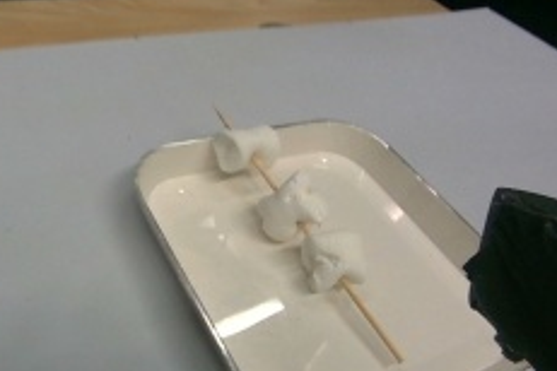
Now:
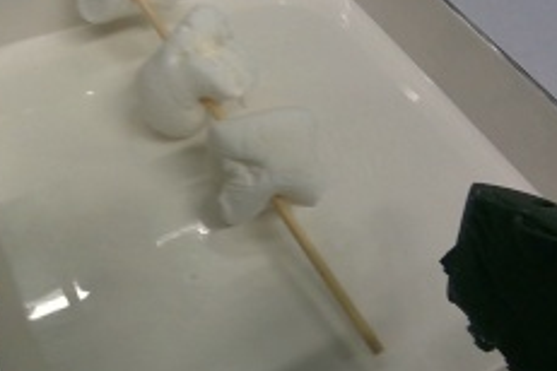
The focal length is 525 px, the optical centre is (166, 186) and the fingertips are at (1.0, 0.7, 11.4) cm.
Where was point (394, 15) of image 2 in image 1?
[389, 181]
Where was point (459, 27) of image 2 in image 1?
[427, 192]
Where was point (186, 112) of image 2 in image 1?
[289, 228]
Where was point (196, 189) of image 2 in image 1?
[291, 272]
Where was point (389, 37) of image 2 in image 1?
[386, 193]
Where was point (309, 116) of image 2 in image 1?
[360, 236]
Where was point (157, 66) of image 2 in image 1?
[276, 201]
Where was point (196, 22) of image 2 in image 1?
[299, 180]
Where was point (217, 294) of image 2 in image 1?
[311, 329]
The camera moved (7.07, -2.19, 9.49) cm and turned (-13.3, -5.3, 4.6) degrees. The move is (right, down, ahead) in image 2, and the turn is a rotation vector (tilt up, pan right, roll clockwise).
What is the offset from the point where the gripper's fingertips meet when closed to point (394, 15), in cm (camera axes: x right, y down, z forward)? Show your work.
Same point in image 1: (389, 181)
Lens distortion: small
Without the rotation = (389, 181) rotated by (13.3, 5.3, -4.6) degrees = (452, 32)
Disparity in x = 452 − 394 = 58 px
Pixels from centre = 452 − 166 = 286 px
Depth = (focal length × move right − pixels from centre × move ahead) / disparity = (525 × 7.07 − 286 × 9.49) / 58 = (3711.75 − 2714.14) / 58 = 997.61 / 58 = 17.2 cm
Right of the camera = (x − centre x) × depth / focal length = (394 − 166) × 17.2 / 525 = 7.5 cm
Down from the camera = (y − centre y) × depth / focal length = (15 − 186) × 17.2 / 525 = -5.6 cm
From the fingertips = (right, down, depth) − fingertips = (7.5, -5.6, 17.2) − (1.0, 0.7, 11.4) = (6.5, -6.3, 5.8) cm
Is that point where the fingertips would close? no
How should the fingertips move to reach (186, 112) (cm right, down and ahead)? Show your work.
Same point in image 1: (289, 228)
Lens distortion: small
Without the rotation = (289, 228) rotated by (13.3, 5.3, -4.6) degrees = (341, 92)
Disparity in x = 341 − 186 = 155 px
Pixels from centre = 341 − 166 = 175 px
Depth = (focal length × move right − pixels from centre × move ahead) / disparity = (525 × 7.07 − 175 × 9.49) / 155 = (3711.75 − 1660.75) / 155 = 2051 / 155 = 13.2 cm
Right of the camera = (x − centre x) × depth / focal length = (186 − 166) × 13.2 / 525 = 0.5 cm
Down from the camera = (y − centre y) × depth / focal length = (112 − 186) × 13.2 / 525 = -1.9 cm
From the fingertips = (right, down, depth) − fingertips = (0.5, -1.9, 13.2) − (1.0, 0.7, 11.4) = (-0.5, -2.6, 1.8) cm
Is that point where the fingertips would close? no
